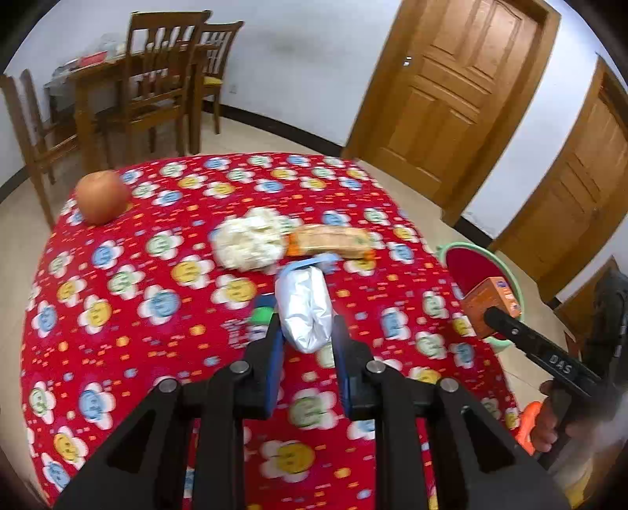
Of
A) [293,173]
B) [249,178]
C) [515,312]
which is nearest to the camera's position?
[515,312]

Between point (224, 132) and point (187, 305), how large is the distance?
186.4 cm

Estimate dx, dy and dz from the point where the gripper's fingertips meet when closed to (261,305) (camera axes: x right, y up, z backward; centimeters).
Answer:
(-4.3, -0.4, -7.1)

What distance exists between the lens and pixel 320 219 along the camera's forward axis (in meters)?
0.315

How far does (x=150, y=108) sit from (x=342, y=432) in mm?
1353

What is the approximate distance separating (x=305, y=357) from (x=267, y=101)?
1.991 m

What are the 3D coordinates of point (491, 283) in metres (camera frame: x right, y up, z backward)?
(0.169, -0.023, -0.179)

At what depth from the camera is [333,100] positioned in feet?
4.684

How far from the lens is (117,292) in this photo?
0.175m

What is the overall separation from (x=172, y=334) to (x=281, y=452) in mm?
130

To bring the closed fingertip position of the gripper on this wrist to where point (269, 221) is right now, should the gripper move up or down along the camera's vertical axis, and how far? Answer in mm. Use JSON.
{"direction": "up", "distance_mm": 70}

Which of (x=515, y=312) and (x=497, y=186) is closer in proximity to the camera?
(x=515, y=312)

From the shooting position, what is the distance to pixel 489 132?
1.180 metres

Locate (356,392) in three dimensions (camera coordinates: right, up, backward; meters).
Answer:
(0.015, -0.042, -0.068)

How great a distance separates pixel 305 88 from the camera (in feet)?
4.717

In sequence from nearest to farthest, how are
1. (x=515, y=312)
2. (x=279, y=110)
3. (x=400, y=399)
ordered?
(x=400, y=399) → (x=515, y=312) → (x=279, y=110)

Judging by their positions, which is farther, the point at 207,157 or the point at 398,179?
the point at 398,179

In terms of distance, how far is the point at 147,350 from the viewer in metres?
0.156

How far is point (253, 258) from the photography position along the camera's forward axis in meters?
0.213

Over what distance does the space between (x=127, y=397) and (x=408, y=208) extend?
67.64 inches

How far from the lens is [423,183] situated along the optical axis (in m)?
1.691

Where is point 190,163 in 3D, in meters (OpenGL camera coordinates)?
(-0.195, 0.156, -0.332)

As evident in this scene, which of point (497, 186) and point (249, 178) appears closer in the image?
point (249, 178)

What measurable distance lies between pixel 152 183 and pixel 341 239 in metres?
0.281

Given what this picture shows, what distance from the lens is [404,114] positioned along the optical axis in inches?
56.81

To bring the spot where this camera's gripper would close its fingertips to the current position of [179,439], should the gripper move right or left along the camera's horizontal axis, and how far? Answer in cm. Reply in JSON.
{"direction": "left", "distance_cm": 3.8}

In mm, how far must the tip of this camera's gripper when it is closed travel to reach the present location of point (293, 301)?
39
